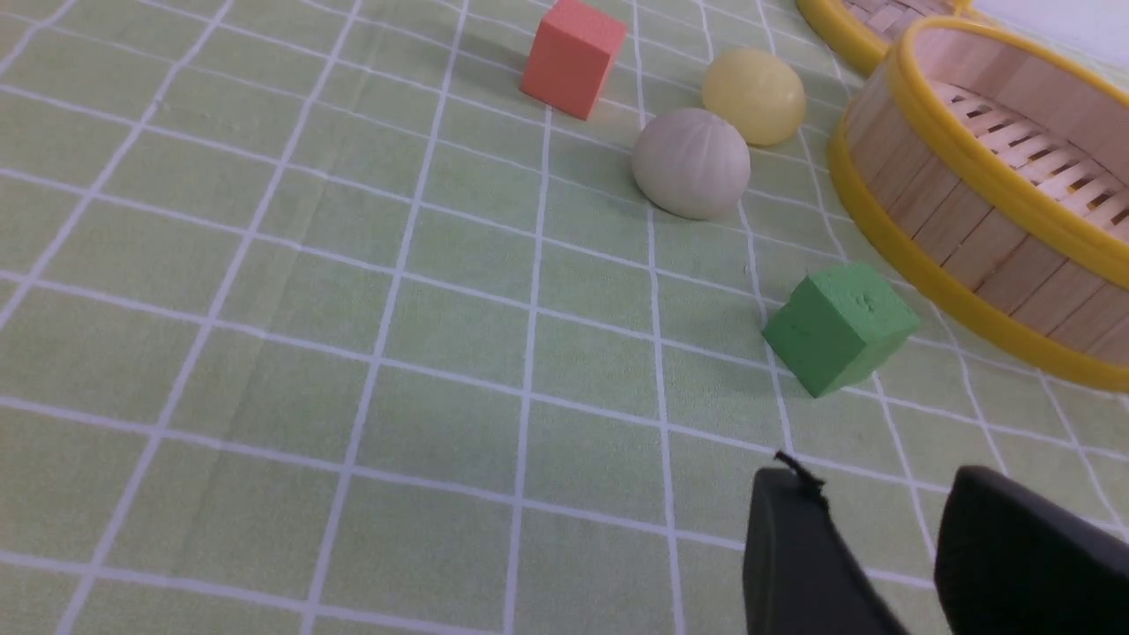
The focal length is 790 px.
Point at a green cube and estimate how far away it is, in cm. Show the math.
Position in the image: (844, 323)
Edges: (790, 369), (887, 282)
Size in pixels = sqrt((887 - 790)^2 + (369 - 282)^2) = 130 px
True size ≈ 4.8 cm
Distance = focal length * true size / size in pixels = 790 * 4.8 / 130 = 29.2 cm
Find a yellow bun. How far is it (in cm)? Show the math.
Position in the image: (751, 86)
Edges: (714, 59), (797, 129)
Size in pixels = sqrt((797 - 714)^2 + (129 - 59)^2) = 109 px
True size ≈ 5.5 cm
Distance = focal length * true size / size in pixels = 790 * 5.5 / 109 = 39.9 cm
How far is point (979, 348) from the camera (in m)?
0.356
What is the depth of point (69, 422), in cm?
20.0
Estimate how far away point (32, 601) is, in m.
0.171
